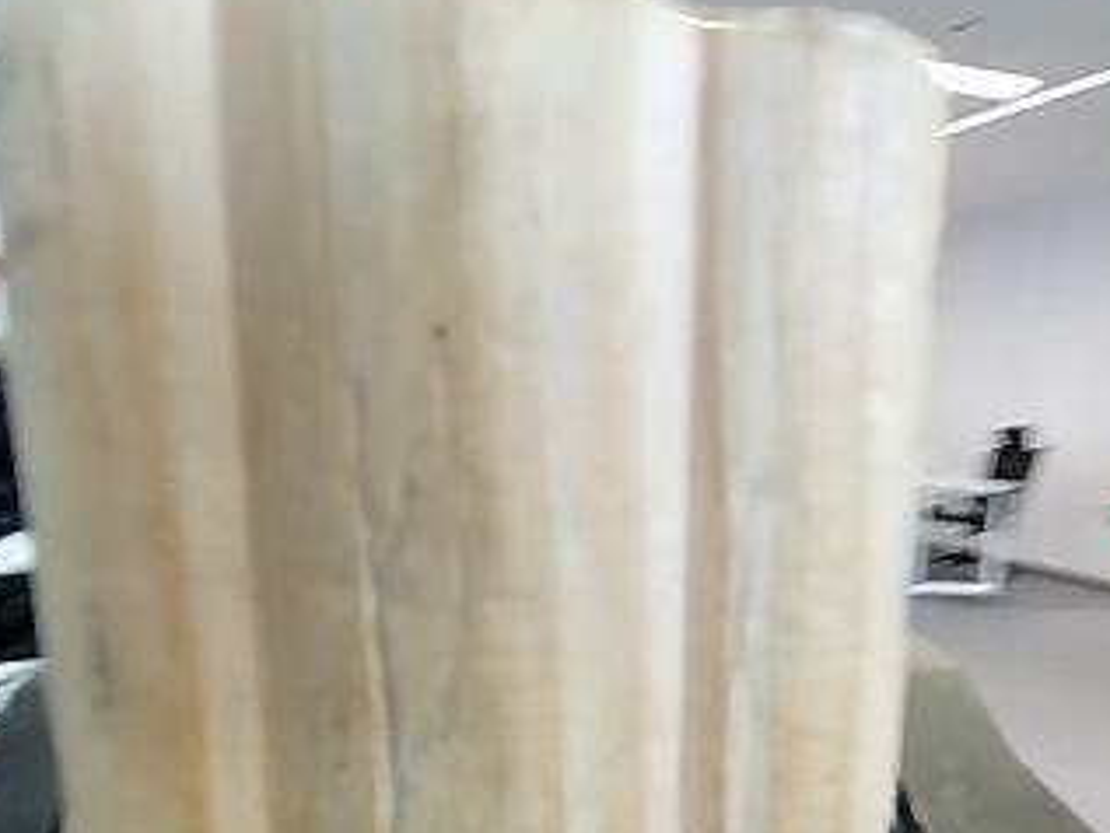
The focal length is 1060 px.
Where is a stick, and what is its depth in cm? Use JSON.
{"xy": [470, 292], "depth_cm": 5.5}
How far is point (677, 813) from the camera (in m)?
0.06
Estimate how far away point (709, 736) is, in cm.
5.8
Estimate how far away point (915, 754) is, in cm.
6.9
